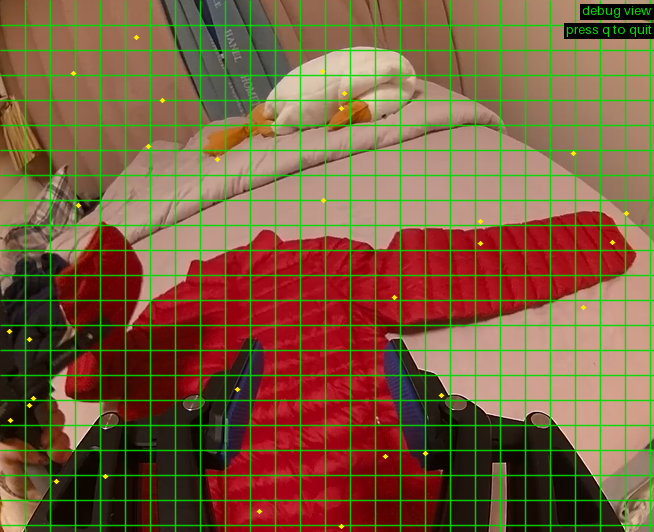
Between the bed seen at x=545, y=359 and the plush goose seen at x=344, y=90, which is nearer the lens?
the bed
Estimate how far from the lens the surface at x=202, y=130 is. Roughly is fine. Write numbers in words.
one hundred twenty-eight centimetres
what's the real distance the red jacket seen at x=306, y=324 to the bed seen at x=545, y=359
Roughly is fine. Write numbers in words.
twenty-nine centimetres
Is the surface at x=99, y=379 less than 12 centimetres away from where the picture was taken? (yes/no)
no
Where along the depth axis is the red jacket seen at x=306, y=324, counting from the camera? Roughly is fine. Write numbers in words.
thirty-seven centimetres
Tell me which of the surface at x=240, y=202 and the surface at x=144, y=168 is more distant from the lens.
the surface at x=144, y=168
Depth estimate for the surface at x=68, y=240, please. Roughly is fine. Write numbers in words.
eighty-two centimetres
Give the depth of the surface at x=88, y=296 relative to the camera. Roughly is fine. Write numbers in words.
twenty-three centimetres
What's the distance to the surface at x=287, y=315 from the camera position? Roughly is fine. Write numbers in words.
thirty-nine centimetres
